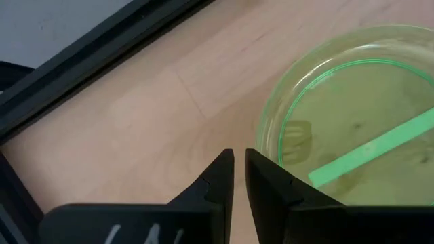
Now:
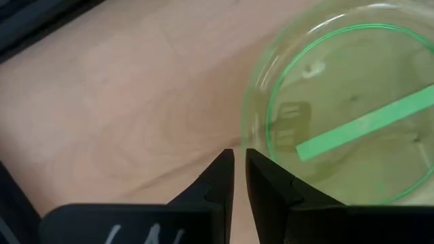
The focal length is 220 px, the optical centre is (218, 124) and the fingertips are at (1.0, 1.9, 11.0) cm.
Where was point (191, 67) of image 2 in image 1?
[206, 109]
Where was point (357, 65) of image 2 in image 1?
[358, 95]
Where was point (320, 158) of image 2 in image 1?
[331, 185]
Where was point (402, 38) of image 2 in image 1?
[398, 71]
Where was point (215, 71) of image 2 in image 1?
[228, 111]
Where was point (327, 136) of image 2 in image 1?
[336, 163]
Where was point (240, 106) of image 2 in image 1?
[252, 141]
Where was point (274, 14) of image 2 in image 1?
[280, 56]
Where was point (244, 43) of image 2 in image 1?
[254, 84]
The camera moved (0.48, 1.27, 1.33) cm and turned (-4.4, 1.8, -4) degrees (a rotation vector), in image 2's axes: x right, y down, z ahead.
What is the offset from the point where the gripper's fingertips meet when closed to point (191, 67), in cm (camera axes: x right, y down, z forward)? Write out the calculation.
Match in image 1: (206, 109)
Lens distortion: small
Without the rotation = (206, 109) rotated by (4.4, -1.8, 4) degrees = (201, 91)
Disparity in y = 91 - 67 = 24 px
Pixels from centre = 91 - 124 = -33 px
Depth = (focal length · move down - pixels from centre · move ahead) / disparity = (220 · 1.27 - (-33) · 1.33) / 24 = (279.4 - (-43.89)) / 24 = 323.29 / 24 = 13.5 cm
Right of the camera = (x - centre x) · depth / focal length = (191 - 218) · 13.5 / 220 = -1.7 cm
Down from the camera = (y - centre y) · depth / focal length = (67 - 124) · 13.5 / 220 = -3.5 cm
Offset = (right, down, depth) - fingertips = (-1.7, -3.5, 13.5) - (1.0, 1.9, 11.0) = (-2.7, -5.4, 2.5) cm
Between the fingers? no
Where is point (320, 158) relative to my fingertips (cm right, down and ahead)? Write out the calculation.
Match in image 1: (331, 185)
Lens distortion: small
Without the rotation = (331, 185) rotated by (4.4, -1.8, 4) degrees = (317, 174)
Disparity in y = 174 - 158 = 16 px
Pixels from centre = 174 - 124 = 50 px
Depth = (focal length · move down - pixels from centre · move ahead) / disparity = (220 · 1.27 - 50 · 1.33) / 16 = (279.4 - 66.5) / 16 = 212.9 / 16 = 13.3 cm
Right of the camera = (x - centre x) · depth / focal length = (320 - 218) · 13.3 / 220 = 6.2 cm
Down from the camera = (y - centre y) · depth / focal length = (158 - 124) · 13.3 / 220 = 2.1 cm
Offset = (right, down, depth) - fingertips = (6.2, 2.1, 13.3) - (1.0, 1.9, 11.0) = (5.2, 0.2, 2.3) cm
Between the fingers? no
